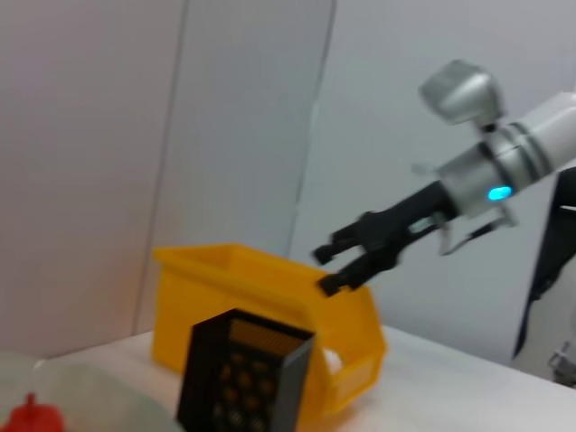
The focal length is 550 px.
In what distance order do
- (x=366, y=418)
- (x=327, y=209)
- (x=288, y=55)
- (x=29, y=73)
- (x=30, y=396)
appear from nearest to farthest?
(x=30, y=396) → (x=29, y=73) → (x=366, y=418) → (x=288, y=55) → (x=327, y=209)

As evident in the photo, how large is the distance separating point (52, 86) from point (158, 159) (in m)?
0.15

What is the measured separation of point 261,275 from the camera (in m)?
0.64

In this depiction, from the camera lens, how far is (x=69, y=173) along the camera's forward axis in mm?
495

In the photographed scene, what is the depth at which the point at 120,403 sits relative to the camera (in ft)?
1.27

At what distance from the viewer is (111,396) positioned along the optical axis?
1.281 ft

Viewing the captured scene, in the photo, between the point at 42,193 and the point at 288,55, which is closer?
the point at 42,193

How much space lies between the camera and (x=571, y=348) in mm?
1812

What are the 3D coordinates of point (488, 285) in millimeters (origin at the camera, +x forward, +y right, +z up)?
(867, 312, -108)

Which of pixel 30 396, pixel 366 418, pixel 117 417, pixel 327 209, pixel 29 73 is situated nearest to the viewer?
pixel 30 396

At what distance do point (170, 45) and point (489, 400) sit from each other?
0.54 m

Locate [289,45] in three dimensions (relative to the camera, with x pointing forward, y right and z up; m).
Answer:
(0.810, 0.003, 0.250)

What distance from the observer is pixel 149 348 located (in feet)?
1.97

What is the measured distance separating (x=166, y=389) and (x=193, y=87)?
1.073 feet

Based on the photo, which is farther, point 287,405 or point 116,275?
point 116,275

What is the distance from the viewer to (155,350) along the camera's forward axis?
56.3 cm

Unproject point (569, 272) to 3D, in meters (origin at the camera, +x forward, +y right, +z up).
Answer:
(2.350, 1.181, -0.238)

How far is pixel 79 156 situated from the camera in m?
0.50

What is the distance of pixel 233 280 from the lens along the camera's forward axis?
50.2cm

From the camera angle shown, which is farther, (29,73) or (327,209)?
(327,209)

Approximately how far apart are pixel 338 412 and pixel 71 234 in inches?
12.07

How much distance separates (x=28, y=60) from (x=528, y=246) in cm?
71.9

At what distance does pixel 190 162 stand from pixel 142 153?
8.5 centimetres
